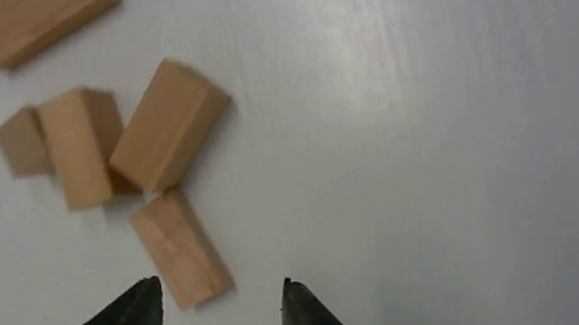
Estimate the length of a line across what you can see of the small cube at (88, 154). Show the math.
Actual size ≈ 5.0 cm
Edges: (73, 90), (101, 203)
Apparent size = √((101 - 73)² + (203 - 90)²) = 116 px
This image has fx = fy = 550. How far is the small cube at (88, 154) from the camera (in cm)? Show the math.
Depth = focal length × actual size / apparent size = 550 × 5.0 / 116 = 23.7 cm
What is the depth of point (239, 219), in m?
0.244
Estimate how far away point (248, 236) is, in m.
0.243
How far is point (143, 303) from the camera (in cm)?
12.7
